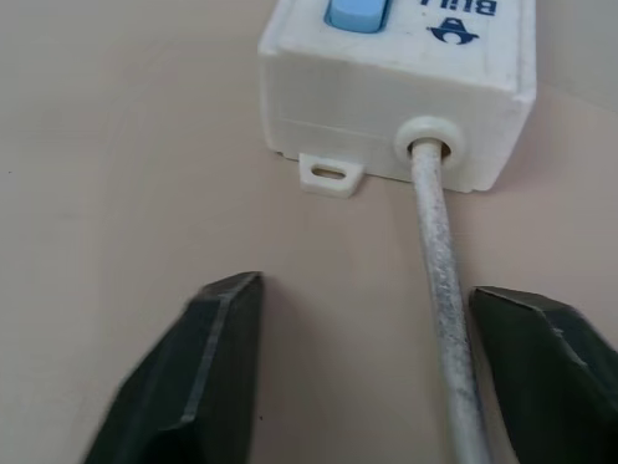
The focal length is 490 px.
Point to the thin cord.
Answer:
[444, 276]

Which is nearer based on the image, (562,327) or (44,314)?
(562,327)

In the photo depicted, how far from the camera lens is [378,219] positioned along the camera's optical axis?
0.124 m

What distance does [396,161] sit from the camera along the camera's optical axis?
0.388ft

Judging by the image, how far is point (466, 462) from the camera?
80 millimetres

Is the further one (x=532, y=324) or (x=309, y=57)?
(x=309, y=57)

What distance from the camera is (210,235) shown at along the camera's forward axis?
4.69 inches

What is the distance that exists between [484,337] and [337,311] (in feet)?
0.106

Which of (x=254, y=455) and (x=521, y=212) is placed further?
(x=521, y=212)

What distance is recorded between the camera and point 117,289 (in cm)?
11.0

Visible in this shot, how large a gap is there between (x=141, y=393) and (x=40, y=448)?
4.8 cm

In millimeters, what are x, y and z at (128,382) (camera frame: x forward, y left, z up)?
(64, 23, -20)

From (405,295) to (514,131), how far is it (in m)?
0.044

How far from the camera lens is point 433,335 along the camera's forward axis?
10.6 cm

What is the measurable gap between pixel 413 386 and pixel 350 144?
56 mm

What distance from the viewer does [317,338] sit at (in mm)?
104

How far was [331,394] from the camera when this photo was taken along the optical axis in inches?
3.81

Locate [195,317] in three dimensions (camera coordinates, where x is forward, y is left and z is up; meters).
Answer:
(0.073, 0.017, -0.013)
